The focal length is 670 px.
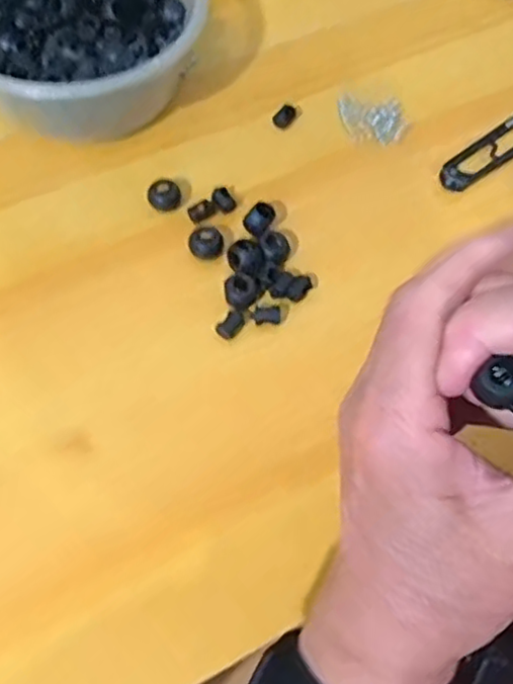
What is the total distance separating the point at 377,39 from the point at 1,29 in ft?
0.72

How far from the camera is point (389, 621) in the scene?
18.4 cm

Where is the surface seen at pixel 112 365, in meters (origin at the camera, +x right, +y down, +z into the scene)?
(-0.066, 0.011, 0.303)

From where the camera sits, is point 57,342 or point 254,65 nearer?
point 57,342

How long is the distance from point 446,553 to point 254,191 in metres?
0.23

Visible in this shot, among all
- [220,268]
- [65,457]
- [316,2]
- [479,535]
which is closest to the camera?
[479,535]

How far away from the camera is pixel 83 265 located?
0.33m

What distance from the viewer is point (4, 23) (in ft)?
1.15

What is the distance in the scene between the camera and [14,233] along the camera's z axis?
1.095 feet

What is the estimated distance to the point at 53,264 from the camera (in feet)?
1.07

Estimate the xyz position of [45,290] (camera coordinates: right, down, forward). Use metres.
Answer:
(-0.102, -0.024, 0.318)

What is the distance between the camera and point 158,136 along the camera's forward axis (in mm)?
367

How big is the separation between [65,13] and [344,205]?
18.2 cm

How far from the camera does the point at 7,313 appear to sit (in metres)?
0.31

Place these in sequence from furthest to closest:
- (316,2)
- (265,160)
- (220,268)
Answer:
(316,2)
(265,160)
(220,268)

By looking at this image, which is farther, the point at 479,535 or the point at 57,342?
the point at 57,342

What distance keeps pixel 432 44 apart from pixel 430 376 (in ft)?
1.01

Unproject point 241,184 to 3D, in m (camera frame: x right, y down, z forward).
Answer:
(-0.008, -0.084, 0.356)

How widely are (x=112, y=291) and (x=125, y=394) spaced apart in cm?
5.4

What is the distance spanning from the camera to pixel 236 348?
312 mm

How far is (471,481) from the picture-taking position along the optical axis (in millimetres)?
179

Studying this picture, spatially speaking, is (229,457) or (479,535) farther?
(229,457)

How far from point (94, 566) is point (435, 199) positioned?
0.827 ft
